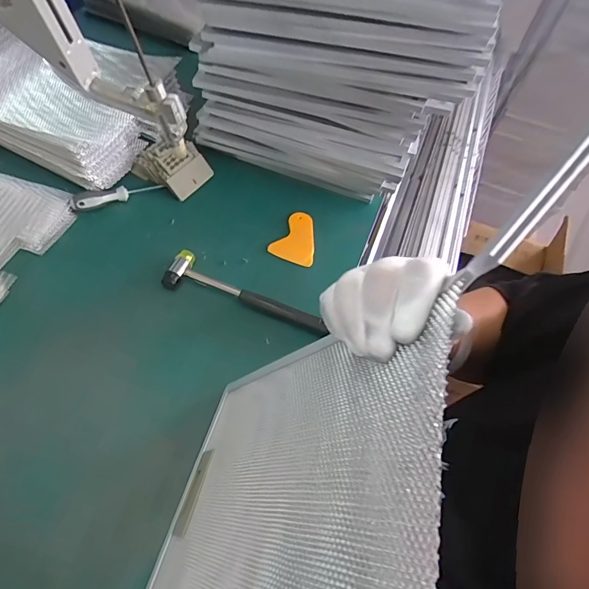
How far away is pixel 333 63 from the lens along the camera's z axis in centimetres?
52.9

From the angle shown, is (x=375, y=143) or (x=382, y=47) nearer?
(x=382, y=47)

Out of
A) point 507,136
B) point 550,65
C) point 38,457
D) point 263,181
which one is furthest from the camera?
point 507,136

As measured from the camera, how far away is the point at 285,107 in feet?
2.052

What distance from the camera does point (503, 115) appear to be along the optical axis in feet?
4.450

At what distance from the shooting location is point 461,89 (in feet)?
1.753

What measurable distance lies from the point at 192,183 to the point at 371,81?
0.312 meters

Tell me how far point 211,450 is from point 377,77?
48.9 centimetres

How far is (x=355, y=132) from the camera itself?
0.628 metres

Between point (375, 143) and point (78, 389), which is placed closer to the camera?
point (78, 389)

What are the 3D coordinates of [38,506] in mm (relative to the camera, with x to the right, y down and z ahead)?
(-294, 243, 428)

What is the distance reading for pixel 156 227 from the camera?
62.4 cm

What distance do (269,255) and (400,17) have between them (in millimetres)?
325

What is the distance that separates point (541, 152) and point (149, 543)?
5.302 feet

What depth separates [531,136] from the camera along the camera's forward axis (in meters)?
1.430

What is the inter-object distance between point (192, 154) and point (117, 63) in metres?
0.216

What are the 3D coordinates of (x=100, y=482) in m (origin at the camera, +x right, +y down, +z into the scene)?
(-0.237, 0.228, 0.461)

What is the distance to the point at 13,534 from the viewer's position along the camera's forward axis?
406mm

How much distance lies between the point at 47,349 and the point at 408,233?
0.835 meters

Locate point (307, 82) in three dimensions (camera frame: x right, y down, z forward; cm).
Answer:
(1.3, -28.3, 56.5)

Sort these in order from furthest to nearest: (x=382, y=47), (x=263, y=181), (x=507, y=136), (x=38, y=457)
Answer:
(x=507, y=136) > (x=263, y=181) > (x=382, y=47) > (x=38, y=457)

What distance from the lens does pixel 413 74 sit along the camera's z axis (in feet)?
1.733

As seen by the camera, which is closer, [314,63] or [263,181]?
[314,63]
